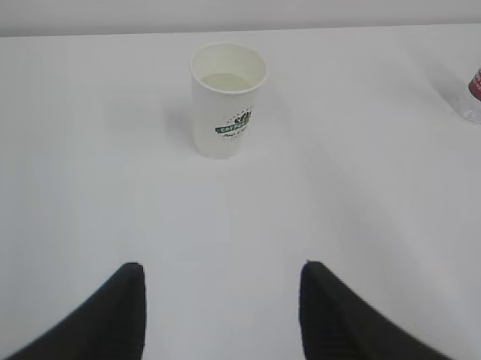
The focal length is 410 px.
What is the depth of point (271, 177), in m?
0.501
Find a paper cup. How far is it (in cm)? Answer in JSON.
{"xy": [228, 99], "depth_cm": 41.9}
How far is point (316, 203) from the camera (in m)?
0.480
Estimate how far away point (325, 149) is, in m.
0.540
